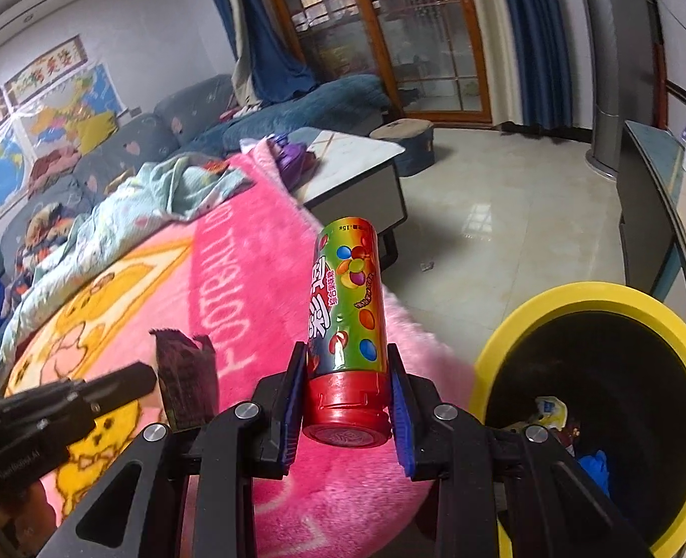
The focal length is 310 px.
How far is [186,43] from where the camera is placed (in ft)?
7.386

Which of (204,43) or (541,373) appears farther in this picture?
(204,43)

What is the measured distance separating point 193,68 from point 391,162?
303.3 centimetres

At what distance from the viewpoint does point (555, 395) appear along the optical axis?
0.284 m

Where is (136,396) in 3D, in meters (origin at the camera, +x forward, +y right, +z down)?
(0.126, -0.108, 0.061)

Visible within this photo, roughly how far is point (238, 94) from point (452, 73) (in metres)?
1.726

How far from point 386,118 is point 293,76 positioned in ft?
2.825

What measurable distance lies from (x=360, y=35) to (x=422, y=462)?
2.692 meters

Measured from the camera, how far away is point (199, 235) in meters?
0.429

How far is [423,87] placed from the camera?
2.033 meters

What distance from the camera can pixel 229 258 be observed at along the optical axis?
352 mm

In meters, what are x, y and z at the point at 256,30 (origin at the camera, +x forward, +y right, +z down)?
(1.899, -0.743, -2.100)

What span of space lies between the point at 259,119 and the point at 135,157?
1.239 meters

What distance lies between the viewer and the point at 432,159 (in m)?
1.568

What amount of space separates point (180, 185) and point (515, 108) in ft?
6.049

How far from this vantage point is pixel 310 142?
106.6 cm

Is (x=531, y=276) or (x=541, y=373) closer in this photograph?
(x=541, y=373)

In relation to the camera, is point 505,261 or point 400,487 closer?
point 400,487

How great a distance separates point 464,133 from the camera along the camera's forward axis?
1812mm

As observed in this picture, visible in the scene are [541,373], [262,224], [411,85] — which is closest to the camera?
[541,373]

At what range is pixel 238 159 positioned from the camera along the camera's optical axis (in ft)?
2.262

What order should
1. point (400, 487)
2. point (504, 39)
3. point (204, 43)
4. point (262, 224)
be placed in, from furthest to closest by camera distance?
point (204, 43)
point (504, 39)
point (262, 224)
point (400, 487)

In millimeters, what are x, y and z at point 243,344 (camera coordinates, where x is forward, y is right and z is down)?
(245, -84, 55)
